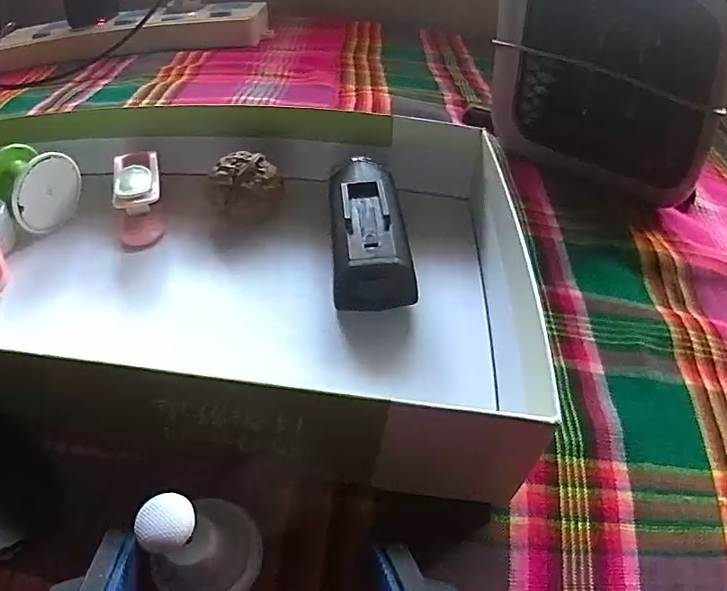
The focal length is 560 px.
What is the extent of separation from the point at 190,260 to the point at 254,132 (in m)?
0.067

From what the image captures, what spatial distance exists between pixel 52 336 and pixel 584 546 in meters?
0.172

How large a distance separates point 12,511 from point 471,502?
11.4 cm

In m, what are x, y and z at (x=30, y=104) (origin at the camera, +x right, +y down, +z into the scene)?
(-0.221, -0.145, 0.322)

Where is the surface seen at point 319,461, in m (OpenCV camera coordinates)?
(-0.010, 0.038, 0.123)

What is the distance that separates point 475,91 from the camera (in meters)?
0.368

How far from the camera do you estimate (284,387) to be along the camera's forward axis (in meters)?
0.108

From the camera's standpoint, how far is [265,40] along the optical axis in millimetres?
429

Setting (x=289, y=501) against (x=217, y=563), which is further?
(x=289, y=501)

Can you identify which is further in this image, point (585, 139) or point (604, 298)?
point (585, 139)

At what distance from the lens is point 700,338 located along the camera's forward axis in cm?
19.4

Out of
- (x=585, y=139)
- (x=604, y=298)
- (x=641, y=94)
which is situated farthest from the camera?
(x=585, y=139)

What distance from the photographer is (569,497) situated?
0.452ft

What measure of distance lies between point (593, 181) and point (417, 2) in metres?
0.346

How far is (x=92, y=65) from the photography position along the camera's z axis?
1.268 feet

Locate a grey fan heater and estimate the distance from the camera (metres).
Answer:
(616, 53), 0.222 metres

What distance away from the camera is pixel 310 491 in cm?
13.1

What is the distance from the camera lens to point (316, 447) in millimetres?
120

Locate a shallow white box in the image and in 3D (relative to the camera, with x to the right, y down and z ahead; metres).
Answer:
(160, 404), at (-0.045, 0.024, 0.115)
